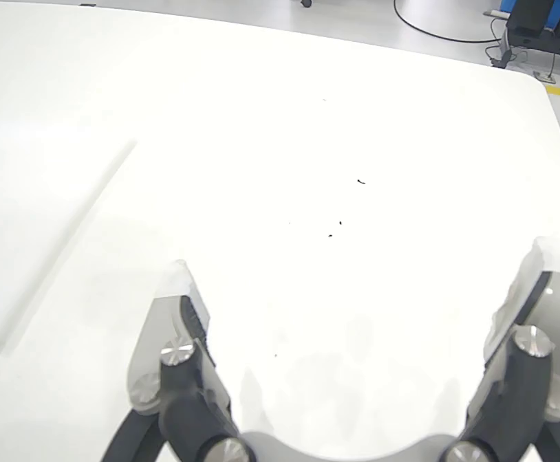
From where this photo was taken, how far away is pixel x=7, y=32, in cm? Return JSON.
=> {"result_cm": 48.8}
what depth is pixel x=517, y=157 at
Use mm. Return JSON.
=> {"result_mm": 297}
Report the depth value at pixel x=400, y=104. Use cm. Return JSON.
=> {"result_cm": 35.1}
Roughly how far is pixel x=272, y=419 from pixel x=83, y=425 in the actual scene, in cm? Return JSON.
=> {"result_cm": 10.4}
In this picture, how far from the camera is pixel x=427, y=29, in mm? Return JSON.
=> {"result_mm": 2088}
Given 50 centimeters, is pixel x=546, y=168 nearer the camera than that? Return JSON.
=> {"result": true}
